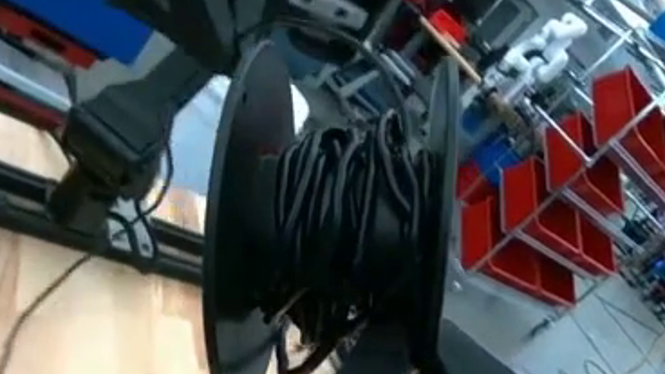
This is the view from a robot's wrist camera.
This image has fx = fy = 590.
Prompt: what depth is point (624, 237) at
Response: 137.1 inches

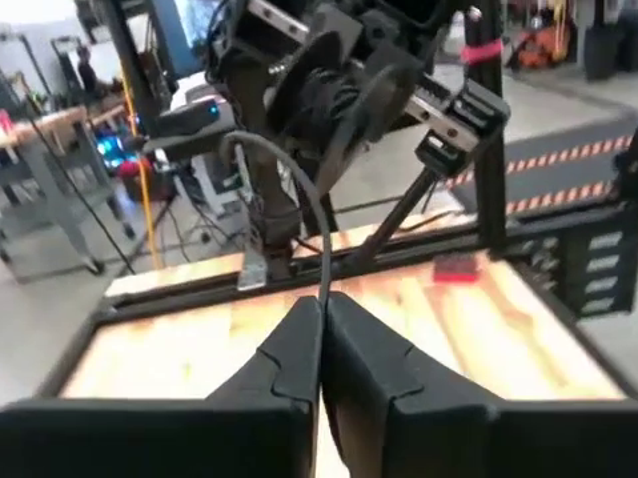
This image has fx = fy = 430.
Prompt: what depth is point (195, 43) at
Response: 39.4 inches

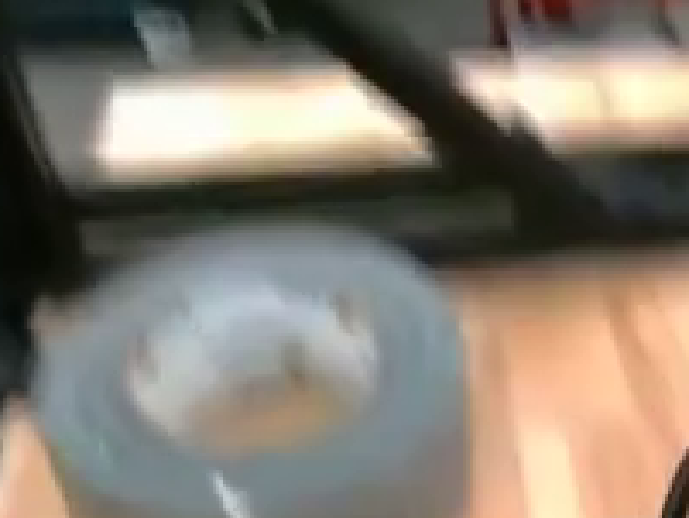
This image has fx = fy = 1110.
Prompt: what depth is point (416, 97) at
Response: 16.8 inches

